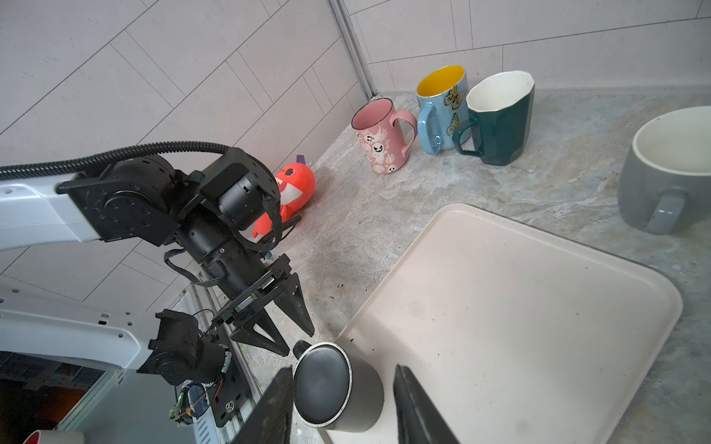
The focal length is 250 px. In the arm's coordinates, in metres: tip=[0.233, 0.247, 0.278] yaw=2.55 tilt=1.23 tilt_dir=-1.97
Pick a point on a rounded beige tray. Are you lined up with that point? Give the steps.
Rounded beige tray: pixel (527, 324)
Where the gripper would land if it went straight down: (451, 439)
Offset right in the image: about 0.113 m
Offset up in the image: about 0.096 m
Image right, in the arm's axes = (cos(yaw), sin(yaw)) = (cos(2.55), sin(2.55)) = (-0.830, 0.558)
Image up, in the arm's axes = (-sin(yaw), cos(yaw)) = (-0.558, -0.830)
Move = offset right * image right + offset up * image up = 0.113 * (-0.830, 0.558) + 0.096 * (-0.558, -0.830) = (-0.147, -0.017) m
Goal = tip + move = (0.233, 0.247) + (-0.147, -0.017) = (0.086, 0.230) m
Length of the move = sqrt((-0.147)^2 + (-0.017)^2) = 0.148 m
Lined up (within 0.02 m)? 0.148 >= 0.02, so no
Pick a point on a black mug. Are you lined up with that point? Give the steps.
Black mug: pixel (339, 398)
Where the gripper would land if it went straight down: (451, 439)
Offset right in the image: about -0.089 m
Offset up in the image: about 0.030 m
Image right, in the arm's axes = (cos(yaw), sin(yaw)) = (cos(2.55), sin(2.55)) = (-0.830, 0.558)
Image up, in the arm's axes = (-sin(yaw), cos(yaw)) = (-0.558, -0.830)
Move = offset right * image right + offset up * image up = -0.089 * (-0.830, 0.558) + 0.030 * (-0.558, -0.830) = (0.057, -0.075) m
Goal = tip + move = (0.233, 0.247) + (0.057, -0.075) = (0.290, 0.172) m
Length of the move = sqrt(0.057^2 + (-0.075)^2) = 0.094 m
Lined up (within 0.02 m)? 0.094 >= 0.02, so no
